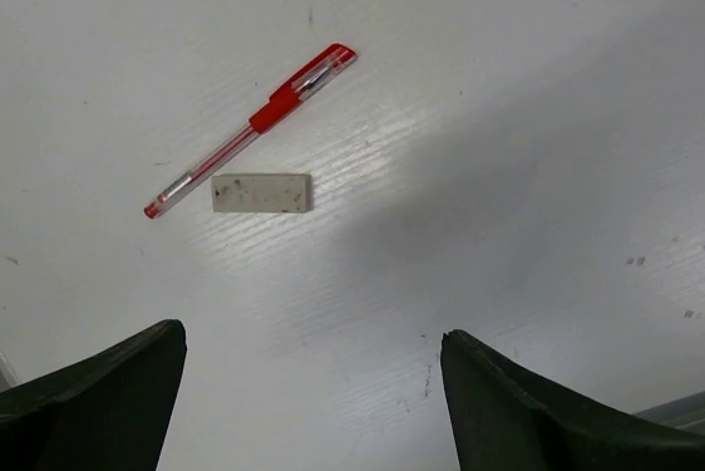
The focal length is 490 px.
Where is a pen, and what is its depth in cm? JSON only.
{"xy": [309, 81], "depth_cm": 26.0}
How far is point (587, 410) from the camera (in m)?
0.084
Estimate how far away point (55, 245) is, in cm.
31.2
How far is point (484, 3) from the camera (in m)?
0.238
